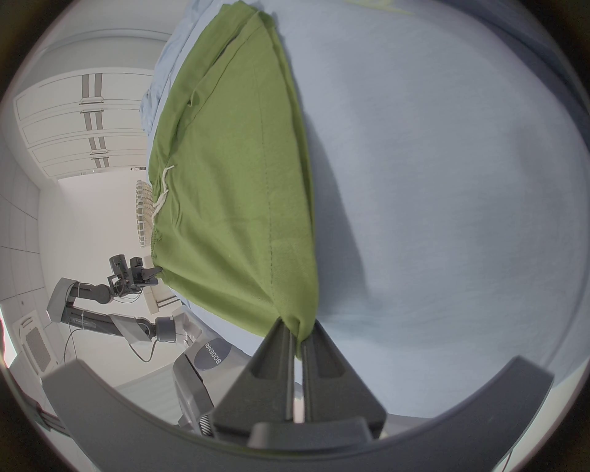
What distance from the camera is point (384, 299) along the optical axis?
7.5 cm

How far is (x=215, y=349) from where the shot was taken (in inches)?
9.39

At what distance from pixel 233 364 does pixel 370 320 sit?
0.809 feet

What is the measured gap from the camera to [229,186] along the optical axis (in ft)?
0.392

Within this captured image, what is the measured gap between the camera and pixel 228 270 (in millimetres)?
137

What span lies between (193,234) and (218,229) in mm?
64

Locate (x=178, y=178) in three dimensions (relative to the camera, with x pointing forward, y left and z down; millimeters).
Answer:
(180, 158, -78)

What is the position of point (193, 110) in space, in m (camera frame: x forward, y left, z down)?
(0.141, 0.123, -0.152)

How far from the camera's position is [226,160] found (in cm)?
11.7

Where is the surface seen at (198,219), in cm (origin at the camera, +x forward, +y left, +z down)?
(15.6, 10.4, -1.7)

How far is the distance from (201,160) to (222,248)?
0.306 feet

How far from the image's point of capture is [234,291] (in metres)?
0.132

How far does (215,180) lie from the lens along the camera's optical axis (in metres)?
0.126

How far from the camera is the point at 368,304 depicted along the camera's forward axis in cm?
8.1

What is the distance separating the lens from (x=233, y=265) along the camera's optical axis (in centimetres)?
13.6

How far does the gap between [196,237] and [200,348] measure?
0.810 feet

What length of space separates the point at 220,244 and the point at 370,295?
130 millimetres

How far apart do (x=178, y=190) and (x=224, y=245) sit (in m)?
0.124
